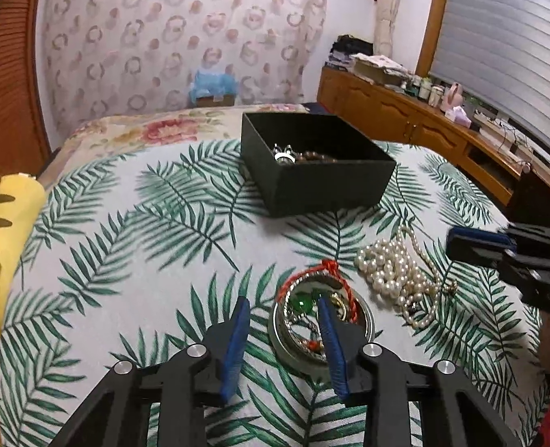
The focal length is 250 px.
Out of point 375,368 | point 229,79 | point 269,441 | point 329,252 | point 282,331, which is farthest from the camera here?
point 229,79

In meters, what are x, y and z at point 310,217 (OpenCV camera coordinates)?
(0.034, -0.006, 0.233)

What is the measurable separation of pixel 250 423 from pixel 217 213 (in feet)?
0.562

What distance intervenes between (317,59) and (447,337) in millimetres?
2389

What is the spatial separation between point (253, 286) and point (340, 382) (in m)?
0.110

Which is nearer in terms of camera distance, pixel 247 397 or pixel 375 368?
pixel 375 368

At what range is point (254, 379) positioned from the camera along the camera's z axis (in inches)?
4.86

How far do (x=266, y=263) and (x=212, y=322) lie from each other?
2.45 inches

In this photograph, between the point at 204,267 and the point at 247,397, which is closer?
the point at 247,397

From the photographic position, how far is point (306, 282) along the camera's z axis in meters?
0.166

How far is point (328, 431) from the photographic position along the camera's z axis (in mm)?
101

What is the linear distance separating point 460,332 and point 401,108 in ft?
5.244

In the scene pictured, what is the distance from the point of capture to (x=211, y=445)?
9.0 centimetres

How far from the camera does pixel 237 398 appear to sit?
0.114m

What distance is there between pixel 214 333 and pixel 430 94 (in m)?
1.964

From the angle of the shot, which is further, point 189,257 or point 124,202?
point 124,202

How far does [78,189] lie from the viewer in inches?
9.12

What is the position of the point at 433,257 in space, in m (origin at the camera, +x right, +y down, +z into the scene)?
(0.159, 0.032, 0.213)

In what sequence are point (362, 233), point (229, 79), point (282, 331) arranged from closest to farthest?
1. point (282, 331)
2. point (362, 233)
3. point (229, 79)

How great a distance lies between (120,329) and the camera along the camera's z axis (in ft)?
0.431

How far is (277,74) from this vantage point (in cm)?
187.3

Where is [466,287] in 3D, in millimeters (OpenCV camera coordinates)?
(189, 60, 187)

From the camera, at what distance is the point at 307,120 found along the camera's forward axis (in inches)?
11.71
